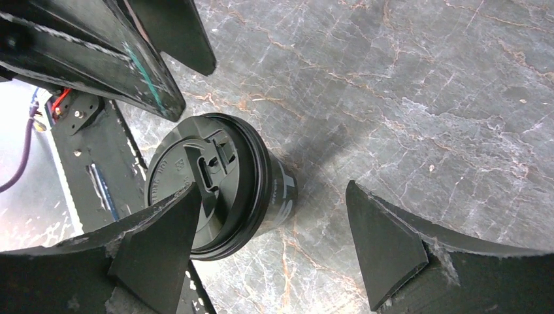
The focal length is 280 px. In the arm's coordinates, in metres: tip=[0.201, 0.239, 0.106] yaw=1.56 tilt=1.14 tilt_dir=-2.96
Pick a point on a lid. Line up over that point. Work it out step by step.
Lid: at (202, 155)
Spot straight below the gripper: (319, 201)
Gap right in the image ~ -0.043 m
Gap up in the image ~ 0.022 m
Image right, in the arm's axes = (cos(yaw), sin(yaw)) = (cos(1.56), sin(1.56)) = (0.011, 1.000)
Image up, in the arm's axes = (-sin(yaw), cos(yaw)) = (-1.000, 0.011)
Move = gap right * image right + gap up * image up = -0.043 * (0.011, 1.000) + 0.022 * (-1.000, 0.011) = (-0.022, -0.043) m
Goal = tip + move = (0.201, 0.239) + (-0.022, -0.043) = (0.179, 0.196) m
Length of the move = sqrt((-0.022)**2 + (-0.043)**2) = 0.048 m
Lined up before moving (within 0.02 m)? 0.048 >= 0.02, so no
